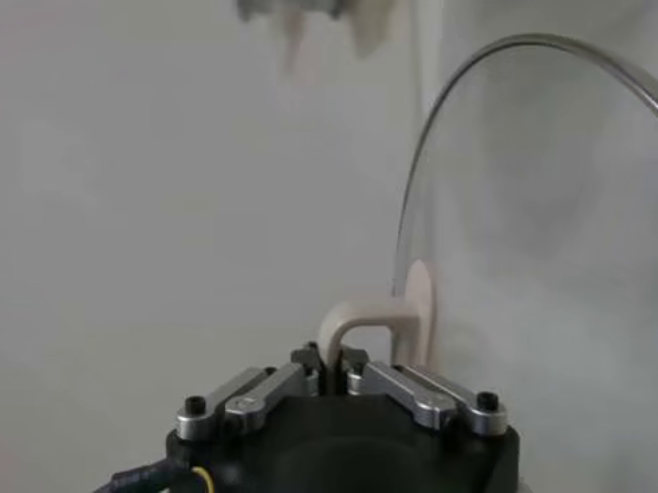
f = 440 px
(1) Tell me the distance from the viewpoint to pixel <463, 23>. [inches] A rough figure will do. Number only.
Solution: 18
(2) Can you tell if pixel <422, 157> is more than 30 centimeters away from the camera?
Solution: Yes
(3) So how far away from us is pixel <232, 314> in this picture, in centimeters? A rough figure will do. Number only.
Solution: 65
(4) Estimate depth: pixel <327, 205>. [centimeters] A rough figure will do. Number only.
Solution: 64
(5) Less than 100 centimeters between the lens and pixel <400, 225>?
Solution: Yes
